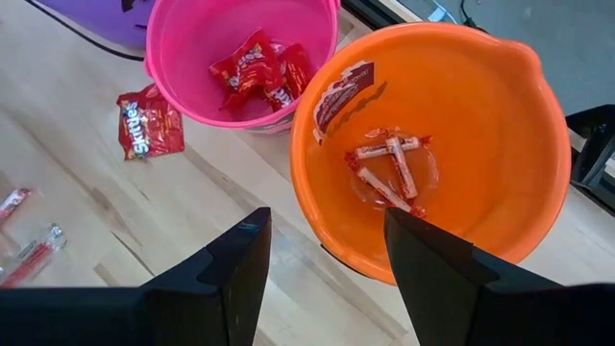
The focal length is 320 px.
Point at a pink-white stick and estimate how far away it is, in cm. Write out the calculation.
Location: (394, 144)
Opposite edges: (391, 138), (411, 197)
Span in pixels = √((411 − 391)² + (197 − 138)²) = 62 px
Physical span ≈ 6.0 cm
Depth = focal length × physical span / span in pixels = 320 × 6.0 / 62 = 31.0 cm
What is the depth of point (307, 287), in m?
0.320
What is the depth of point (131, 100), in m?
0.353
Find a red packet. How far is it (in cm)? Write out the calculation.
Location: (150, 137)
Opposite edges: (145, 87), (153, 156)
Span in pixels = √((153 − 145)² + (156 − 87)²) = 69 px
Physical span ≈ 8.0 cm
Depth = focal length × physical span / span in pixels = 320 × 8.0 / 69 = 37.1 cm
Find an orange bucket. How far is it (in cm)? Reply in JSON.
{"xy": [438, 81], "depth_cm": 23.5}
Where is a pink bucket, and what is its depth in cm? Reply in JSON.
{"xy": [199, 29], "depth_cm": 28.5}
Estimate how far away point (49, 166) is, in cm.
36.3
